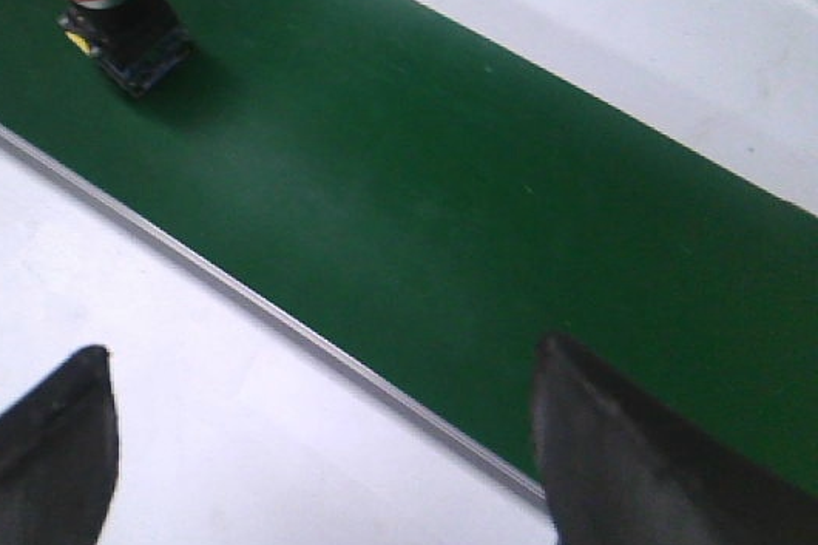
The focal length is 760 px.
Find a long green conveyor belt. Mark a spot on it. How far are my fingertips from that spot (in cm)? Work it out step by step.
Where the fingertips would meet: pixel (338, 399), depth: about 11.7 cm
Long green conveyor belt: pixel (432, 199), depth: about 30.3 cm
Forward = object depth - fingertip depth = 30.3 - 11.7 = 18.6 cm
Right of the fingertips: about 4.2 cm
Down from the fingertips: about -2.8 cm
Distance = sqrt(forward^2 + right^2 + down^2) = sqrt(18.6^2 + 4.2^2 + (-2.8)^2) = 19.3 cm
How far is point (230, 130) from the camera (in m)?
0.316
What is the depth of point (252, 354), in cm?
35.5
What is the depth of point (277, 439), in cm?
34.2
